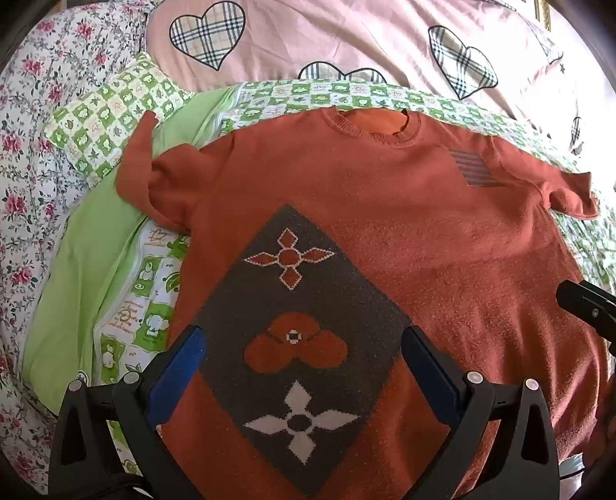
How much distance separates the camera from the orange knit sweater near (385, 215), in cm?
23.1 centimeters.
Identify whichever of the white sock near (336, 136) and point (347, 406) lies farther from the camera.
There isn't a white sock in this view.
